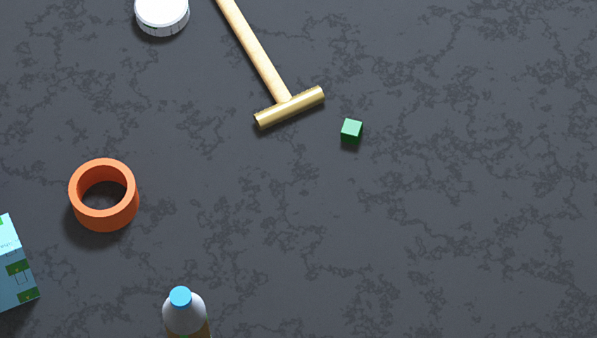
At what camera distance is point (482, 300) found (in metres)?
2.632

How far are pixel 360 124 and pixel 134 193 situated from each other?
35.4cm

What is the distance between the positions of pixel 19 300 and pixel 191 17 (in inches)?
21.54

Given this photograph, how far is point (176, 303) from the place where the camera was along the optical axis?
2478 mm

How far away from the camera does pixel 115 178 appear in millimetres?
2745

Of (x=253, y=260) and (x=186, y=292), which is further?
(x=253, y=260)

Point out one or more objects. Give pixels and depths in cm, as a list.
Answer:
- bottle (185, 315): 249.7 cm

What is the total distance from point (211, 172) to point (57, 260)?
0.870ft

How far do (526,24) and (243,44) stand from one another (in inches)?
17.49

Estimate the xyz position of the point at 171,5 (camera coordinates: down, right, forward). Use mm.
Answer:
(-256, -199, 2865)

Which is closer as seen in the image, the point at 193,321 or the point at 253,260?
the point at 193,321

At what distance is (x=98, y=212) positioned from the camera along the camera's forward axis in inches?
105.29

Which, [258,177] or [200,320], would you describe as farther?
[258,177]

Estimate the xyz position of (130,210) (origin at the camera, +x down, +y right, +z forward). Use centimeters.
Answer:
(6.1, -24.7, 269.9)

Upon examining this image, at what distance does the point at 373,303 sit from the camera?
2.637 m

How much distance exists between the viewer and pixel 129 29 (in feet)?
9.475

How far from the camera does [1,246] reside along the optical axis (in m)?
2.527

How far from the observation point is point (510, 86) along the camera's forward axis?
2.807 meters
